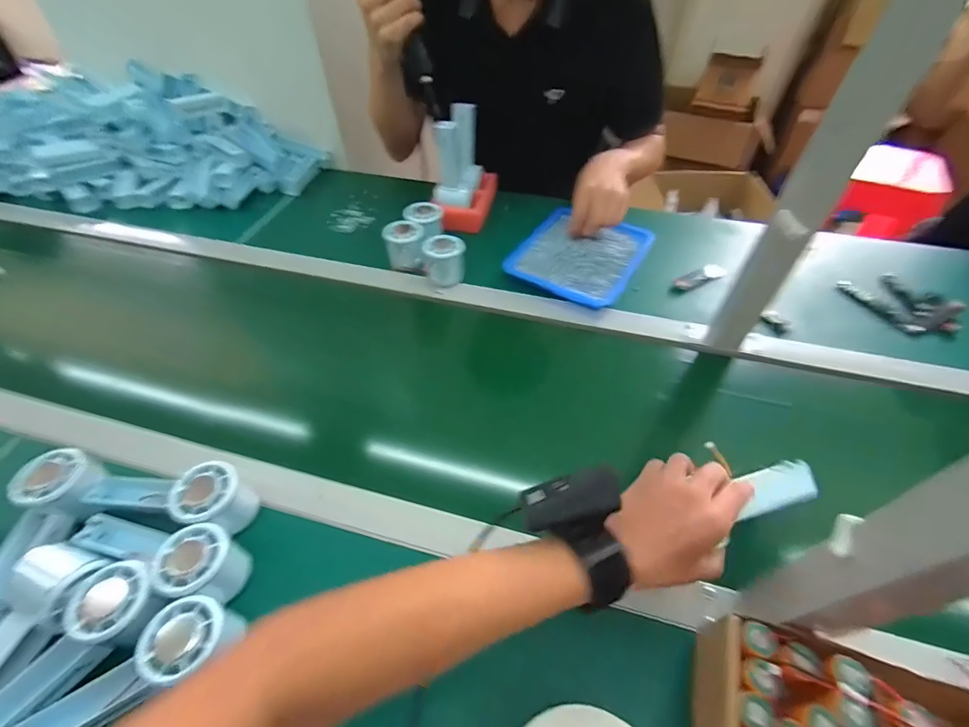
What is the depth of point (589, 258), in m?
0.668
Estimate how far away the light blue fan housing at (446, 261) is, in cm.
65.0
